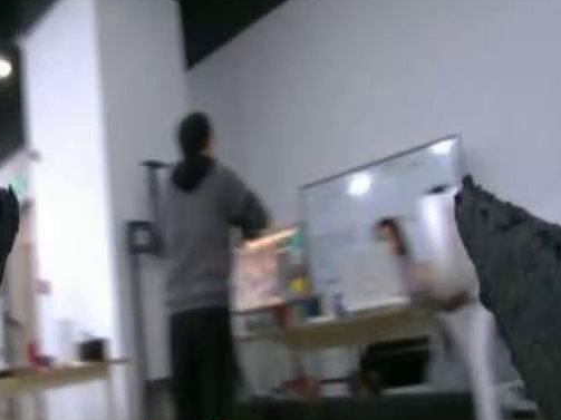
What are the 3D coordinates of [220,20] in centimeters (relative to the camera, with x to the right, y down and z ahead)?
(-66.0, -155.9, 585.9)

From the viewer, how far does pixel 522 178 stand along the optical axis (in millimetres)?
4056

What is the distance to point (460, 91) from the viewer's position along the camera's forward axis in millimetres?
4326

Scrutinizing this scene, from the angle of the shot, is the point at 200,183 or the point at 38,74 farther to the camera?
the point at 38,74

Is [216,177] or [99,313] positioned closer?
[216,177]

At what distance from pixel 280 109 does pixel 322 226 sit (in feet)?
3.353

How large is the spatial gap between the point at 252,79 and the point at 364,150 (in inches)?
54.69

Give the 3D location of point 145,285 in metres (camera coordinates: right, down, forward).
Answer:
(-1.021, 0.422, 4.019)

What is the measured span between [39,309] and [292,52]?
2.941 meters

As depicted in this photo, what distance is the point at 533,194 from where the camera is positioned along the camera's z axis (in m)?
3.999

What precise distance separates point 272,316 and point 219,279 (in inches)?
28.51

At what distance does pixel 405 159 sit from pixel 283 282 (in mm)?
1777

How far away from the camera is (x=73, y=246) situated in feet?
13.921

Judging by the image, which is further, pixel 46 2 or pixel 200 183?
pixel 46 2

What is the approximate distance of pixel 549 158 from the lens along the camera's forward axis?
3958 mm

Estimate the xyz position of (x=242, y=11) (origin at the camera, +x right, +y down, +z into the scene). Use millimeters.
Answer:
(-405, -1572, 5680)

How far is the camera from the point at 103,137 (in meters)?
4.092

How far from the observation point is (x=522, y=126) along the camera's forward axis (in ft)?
13.318

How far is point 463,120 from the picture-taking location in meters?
4.305

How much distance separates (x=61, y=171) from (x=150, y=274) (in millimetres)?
1115

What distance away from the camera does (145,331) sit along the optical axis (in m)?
3.928
